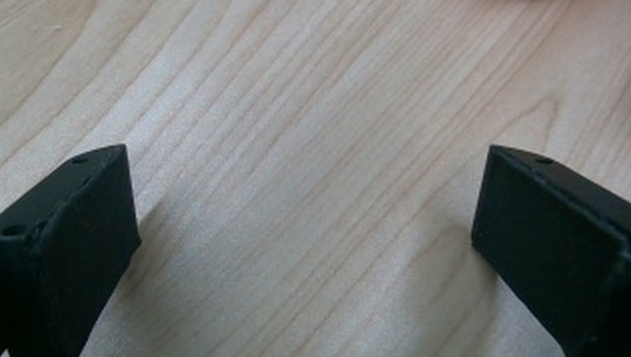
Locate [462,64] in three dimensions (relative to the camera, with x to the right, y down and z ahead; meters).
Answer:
(0.041, -0.032, 0.127)

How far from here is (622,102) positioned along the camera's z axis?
12.6 centimetres

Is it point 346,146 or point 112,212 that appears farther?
point 346,146

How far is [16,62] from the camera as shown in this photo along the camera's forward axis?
0.374ft

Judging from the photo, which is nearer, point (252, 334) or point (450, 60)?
point (252, 334)

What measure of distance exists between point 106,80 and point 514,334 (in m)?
0.118

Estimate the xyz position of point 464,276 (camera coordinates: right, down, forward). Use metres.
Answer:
(0.034, 0.022, 0.102)

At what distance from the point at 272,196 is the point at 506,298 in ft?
0.190

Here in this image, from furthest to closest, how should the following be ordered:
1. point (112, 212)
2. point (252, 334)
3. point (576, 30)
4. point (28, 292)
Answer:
point (576, 30)
point (252, 334)
point (112, 212)
point (28, 292)

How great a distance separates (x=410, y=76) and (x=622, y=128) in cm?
5.8

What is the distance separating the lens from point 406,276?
0.100 meters

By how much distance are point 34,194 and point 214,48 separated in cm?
7.3

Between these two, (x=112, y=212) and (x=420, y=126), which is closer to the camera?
(x=112, y=212)

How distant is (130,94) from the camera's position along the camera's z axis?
113 millimetres

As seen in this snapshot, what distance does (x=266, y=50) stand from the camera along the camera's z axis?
12.3 cm

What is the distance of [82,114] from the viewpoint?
10.9 centimetres

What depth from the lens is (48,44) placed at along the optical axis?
0.385 ft

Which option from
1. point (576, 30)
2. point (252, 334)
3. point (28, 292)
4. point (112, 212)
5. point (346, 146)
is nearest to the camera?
point (28, 292)

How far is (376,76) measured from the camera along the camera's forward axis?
12.3cm

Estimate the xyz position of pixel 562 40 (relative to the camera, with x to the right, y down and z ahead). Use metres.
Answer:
(0.072, -0.041, 0.134)

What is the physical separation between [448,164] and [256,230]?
5.1 cm

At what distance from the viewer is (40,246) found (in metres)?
0.050

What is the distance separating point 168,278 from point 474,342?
0.224 feet
